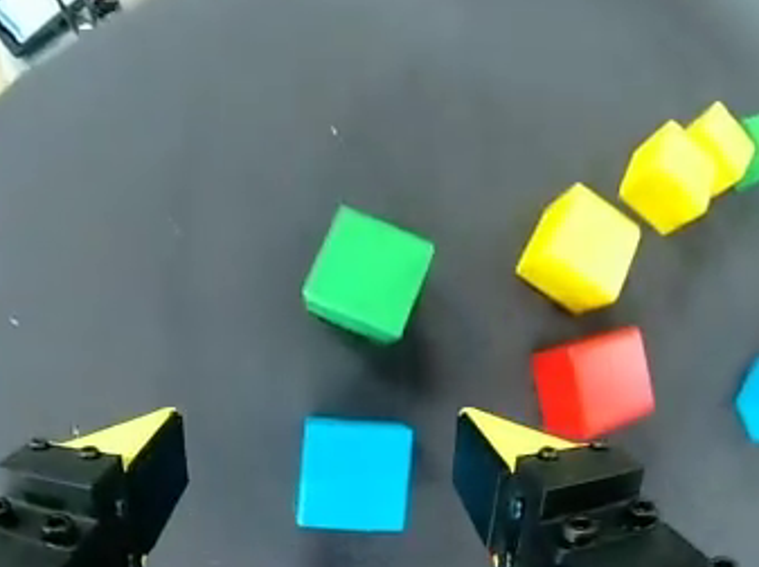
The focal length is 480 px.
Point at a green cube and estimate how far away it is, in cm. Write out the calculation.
Location: (370, 273)
Edges: (318, 256), (416, 296)
Size in the image = sqrt((416 - 318)^2 + (296 - 256)^2) = 106 px
Actual size: about 3.0 cm
Depth = focal length * actual size / size in the image = 480 * 3.0 / 106 = 13.6 cm
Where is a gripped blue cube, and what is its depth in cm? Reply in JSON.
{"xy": [354, 482], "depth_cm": 11.6}
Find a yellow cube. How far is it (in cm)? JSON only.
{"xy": [579, 253], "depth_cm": 13.8}
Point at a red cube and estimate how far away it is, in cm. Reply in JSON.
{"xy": [595, 385], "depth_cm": 12.6}
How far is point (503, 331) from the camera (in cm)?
16.0
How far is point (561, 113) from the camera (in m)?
0.190
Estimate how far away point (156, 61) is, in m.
0.191
